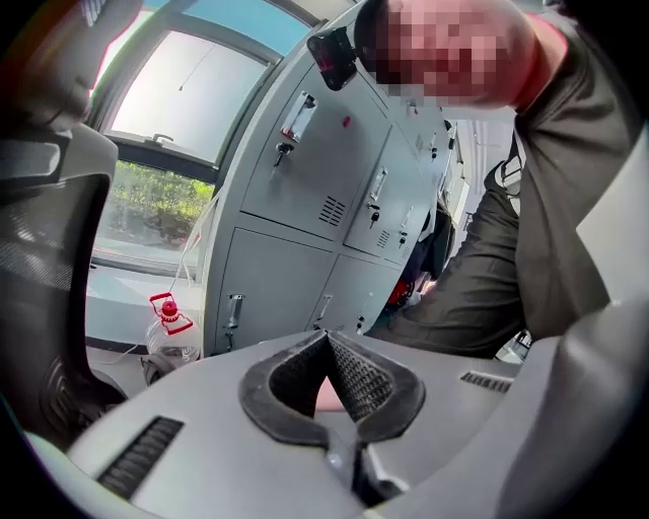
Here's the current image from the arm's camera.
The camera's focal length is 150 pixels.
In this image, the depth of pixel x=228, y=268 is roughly 276 mm.
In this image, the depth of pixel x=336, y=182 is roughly 344 mm.
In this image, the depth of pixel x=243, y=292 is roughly 316 mm.
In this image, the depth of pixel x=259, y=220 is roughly 277 mm.
